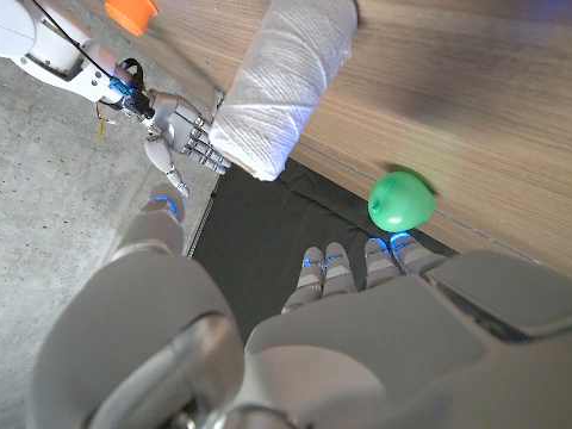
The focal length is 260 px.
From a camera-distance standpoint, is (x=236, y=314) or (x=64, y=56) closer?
(x=64, y=56)

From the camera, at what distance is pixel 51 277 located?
0.86 meters

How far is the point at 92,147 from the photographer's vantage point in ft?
2.59

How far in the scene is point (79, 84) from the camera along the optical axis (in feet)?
1.27

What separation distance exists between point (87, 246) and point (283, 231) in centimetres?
72.7

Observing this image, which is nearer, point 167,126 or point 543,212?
point 543,212

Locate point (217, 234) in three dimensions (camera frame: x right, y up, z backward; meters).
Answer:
(-0.320, -0.085, -1.191)

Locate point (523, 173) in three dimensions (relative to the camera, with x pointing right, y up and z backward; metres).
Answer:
(0.170, 0.026, -0.208)

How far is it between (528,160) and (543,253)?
202 mm

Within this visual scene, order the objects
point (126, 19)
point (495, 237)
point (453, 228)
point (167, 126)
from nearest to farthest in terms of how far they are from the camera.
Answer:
point (126, 19) → point (495, 237) → point (453, 228) → point (167, 126)

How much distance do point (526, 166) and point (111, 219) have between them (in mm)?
1106

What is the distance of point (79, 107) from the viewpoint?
0.72m

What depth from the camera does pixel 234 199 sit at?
3.790 ft

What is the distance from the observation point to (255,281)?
3.417 ft

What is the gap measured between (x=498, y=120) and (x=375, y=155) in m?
0.19

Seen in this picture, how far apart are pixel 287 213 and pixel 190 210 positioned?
49.2cm

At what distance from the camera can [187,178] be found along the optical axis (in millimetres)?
1111

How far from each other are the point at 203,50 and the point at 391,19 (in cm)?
33.5

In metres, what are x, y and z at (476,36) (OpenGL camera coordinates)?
(0.086, 0.074, -0.132)

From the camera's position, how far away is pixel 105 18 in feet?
2.08

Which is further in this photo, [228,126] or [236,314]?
[236,314]

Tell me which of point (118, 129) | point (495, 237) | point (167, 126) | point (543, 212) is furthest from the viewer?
point (118, 129)

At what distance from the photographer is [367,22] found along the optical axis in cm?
16.1
